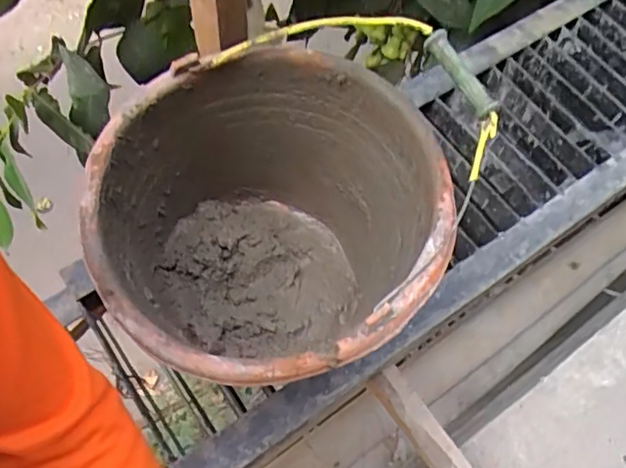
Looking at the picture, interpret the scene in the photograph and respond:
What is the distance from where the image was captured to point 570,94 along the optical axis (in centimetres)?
78.9

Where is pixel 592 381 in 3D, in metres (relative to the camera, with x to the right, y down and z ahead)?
(0.355, 0.188, 0.727)

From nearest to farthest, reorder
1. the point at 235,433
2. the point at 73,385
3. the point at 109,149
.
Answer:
the point at 73,385 → the point at 109,149 → the point at 235,433

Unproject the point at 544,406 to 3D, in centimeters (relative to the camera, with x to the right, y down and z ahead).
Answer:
(28.6, 21.4, 70.3)

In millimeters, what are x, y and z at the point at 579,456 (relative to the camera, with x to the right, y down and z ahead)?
(321, 269, 685)

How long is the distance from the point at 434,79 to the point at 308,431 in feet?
1.902

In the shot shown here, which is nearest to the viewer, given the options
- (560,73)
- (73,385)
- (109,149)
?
(73,385)

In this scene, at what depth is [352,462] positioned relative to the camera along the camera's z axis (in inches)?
32.71

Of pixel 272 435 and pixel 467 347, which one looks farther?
pixel 467 347

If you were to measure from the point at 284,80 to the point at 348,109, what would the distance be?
0.062m

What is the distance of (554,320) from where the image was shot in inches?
37.82

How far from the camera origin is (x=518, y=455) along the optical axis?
0.675m

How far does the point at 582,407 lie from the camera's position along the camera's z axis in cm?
71.3

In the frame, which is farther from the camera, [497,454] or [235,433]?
[497,454]

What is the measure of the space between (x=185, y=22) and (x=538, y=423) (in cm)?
89.3

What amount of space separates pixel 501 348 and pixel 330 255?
1.453ft

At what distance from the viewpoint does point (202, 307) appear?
0.529 meters

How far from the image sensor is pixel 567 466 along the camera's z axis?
2.220 ft

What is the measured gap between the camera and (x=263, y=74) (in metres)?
0.496

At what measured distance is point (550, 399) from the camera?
0.707m

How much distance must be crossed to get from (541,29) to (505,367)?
513mm

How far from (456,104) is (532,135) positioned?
0.105 meters

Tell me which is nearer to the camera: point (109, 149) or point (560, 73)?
point (109, 149)
